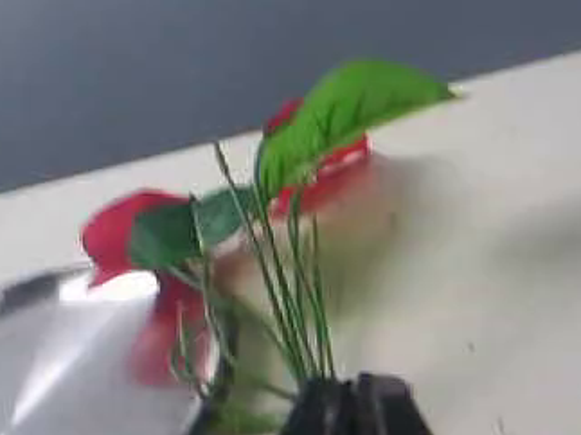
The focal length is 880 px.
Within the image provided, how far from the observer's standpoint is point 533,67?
65.2 cm

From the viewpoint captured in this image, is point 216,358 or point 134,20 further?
point 134,20

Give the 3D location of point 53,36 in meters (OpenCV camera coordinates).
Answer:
(-0.239, -0.183, 0.920)

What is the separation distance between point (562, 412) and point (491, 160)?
225 mm

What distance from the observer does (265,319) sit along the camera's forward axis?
1.612 ft

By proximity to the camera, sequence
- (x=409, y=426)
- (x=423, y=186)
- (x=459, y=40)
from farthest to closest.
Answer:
(x=459, y=40) > (x=423, y=186) > (x=409, y=426)

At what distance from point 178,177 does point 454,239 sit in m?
0.26

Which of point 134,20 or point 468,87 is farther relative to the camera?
point 134,20

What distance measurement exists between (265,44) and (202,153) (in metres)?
0.23

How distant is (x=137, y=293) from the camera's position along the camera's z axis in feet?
1.81

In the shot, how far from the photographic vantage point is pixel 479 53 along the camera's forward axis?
0.90 m

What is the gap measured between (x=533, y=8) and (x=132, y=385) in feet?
1.93

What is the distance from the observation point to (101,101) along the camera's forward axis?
0.96 m

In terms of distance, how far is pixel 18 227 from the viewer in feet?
2.31

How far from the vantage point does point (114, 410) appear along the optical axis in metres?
0.47

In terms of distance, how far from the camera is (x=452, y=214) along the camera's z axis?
20.59 inches

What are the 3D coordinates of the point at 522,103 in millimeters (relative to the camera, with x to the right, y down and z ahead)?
(163, -80, 612)

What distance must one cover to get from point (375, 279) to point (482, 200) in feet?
0.29

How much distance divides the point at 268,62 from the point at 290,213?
0.39 meters

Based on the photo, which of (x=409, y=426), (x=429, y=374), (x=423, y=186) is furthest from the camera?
(x=423, y=186)

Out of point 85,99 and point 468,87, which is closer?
point 468,87

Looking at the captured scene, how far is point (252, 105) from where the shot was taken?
946 millimetres

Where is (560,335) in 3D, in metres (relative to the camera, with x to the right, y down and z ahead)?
(0.126, 0.055, 0.407)
